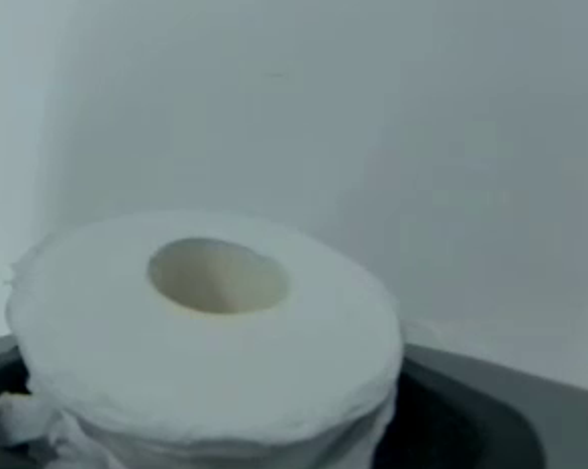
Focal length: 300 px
pixel (399, 235) distance from viewpoint: 7.7 inches
camera range to pixel (326, 37): 7.0 inches
depth to pixel (451, 211): 7.5 inches
sensor-to-pixel (459, 160) distance: 7.3 inches
farthest of pixel (457, 193) and pixel (3, 213): pixel (3, 213)
lens-to-pixel (457, 255) distance: 7.7 inches
